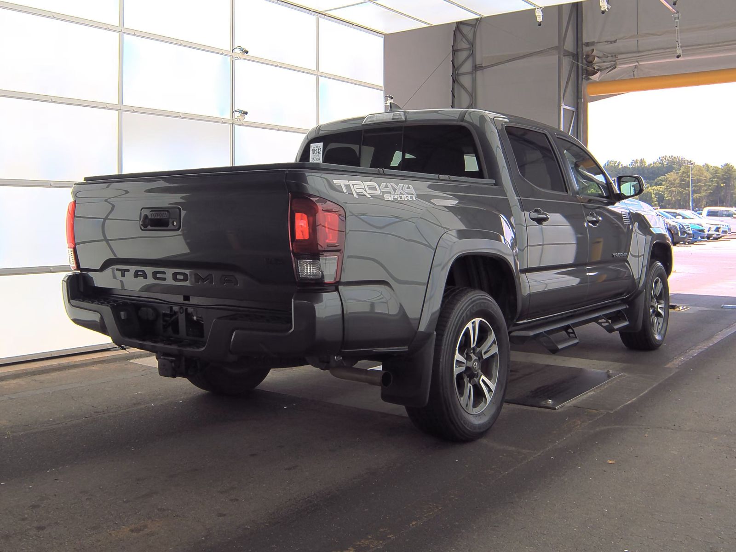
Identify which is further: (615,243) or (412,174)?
(615,243)

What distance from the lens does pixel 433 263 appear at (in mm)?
3930

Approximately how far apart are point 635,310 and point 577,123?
1777 cm

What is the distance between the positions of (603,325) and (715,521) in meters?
3.40

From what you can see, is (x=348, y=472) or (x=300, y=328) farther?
(x=348, y=472)

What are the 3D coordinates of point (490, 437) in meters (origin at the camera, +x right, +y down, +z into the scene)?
(0.76, 1.01, 4.51)

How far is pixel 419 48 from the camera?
22.1 meters

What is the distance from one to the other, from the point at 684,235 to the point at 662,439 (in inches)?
1221

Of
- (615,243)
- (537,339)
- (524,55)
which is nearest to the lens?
(537,339)

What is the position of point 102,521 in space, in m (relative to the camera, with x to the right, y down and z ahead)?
(-1.22, 1.13, 3.30)

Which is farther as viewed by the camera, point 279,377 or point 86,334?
point 86,334

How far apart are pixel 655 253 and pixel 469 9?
498 centimetres

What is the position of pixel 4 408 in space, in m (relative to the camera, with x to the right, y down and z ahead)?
(-2.74, 1.00, 5.43)

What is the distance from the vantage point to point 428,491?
11.9 feet

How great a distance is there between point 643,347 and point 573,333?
174 centimetres

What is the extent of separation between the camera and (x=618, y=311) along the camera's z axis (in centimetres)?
674

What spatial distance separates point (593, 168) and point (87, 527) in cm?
499

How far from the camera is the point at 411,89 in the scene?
2177 cm

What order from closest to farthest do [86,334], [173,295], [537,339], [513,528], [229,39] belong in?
[513,528], [173,295], [537,339], [86,334], [229,39]

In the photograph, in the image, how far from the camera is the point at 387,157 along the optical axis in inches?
210

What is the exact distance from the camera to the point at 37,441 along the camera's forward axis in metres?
4.57

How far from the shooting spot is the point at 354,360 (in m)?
4.00

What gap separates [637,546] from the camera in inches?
117
